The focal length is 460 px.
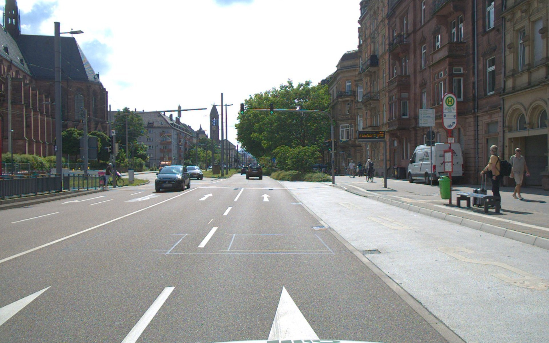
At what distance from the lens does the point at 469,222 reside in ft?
35.6

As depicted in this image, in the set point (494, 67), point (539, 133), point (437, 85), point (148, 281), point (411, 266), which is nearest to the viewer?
point (148, 281)

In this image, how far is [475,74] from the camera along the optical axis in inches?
1123

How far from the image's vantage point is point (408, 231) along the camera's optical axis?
10.4 meters

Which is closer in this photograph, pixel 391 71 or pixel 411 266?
pixel 411 266

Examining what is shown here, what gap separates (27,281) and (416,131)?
3692cm

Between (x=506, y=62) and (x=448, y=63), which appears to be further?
(x=448, y=63)

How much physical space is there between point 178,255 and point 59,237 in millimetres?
3635

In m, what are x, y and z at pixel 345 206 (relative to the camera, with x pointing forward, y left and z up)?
(17.30, -2.48, -1.35)

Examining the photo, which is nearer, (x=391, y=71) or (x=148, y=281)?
(x=148, y=281)

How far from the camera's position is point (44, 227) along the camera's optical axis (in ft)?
39.7

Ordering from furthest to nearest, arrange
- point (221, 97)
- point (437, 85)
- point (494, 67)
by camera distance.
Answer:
point (221, 97) → point (437, 85) → point (494, 67)

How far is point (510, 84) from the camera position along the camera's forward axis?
24.7 meters

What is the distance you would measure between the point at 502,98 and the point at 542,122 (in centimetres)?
297

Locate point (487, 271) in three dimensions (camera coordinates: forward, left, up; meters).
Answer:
(6.37, -2.88, -1.36)

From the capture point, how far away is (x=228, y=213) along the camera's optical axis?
50.7 ft

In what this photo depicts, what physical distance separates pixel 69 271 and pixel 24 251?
2.29 meters

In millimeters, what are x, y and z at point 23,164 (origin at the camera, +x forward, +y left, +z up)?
(62140, 34433, 496)

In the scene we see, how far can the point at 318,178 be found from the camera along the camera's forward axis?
3931cm

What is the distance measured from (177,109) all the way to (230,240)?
27017 mm

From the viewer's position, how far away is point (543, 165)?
2534 centimetres

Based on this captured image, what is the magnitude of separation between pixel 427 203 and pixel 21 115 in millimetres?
80437

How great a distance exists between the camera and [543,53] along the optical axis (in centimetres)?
2195
